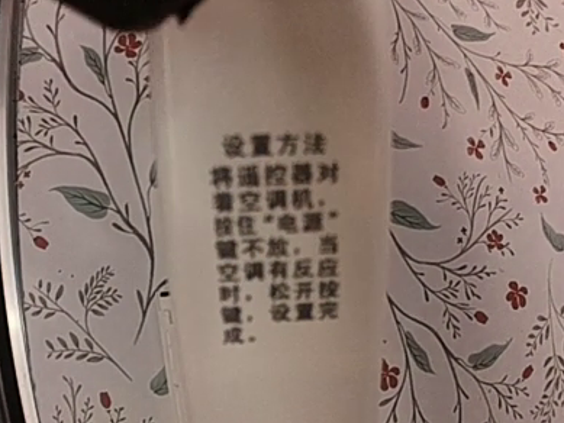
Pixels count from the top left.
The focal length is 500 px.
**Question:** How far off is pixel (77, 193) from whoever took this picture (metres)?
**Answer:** It's about 0.244 m away.

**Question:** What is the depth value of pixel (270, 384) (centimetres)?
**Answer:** It's roughly 6.3 cm from the lens.

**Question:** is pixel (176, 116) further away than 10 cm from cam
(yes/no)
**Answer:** no

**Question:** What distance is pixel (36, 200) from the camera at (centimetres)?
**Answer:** The depth is 24.0 cm.

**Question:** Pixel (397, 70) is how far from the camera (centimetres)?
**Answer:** Roughly 28.9 cm.

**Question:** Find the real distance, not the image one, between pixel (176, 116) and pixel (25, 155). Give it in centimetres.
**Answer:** Close to 22.8 cm.

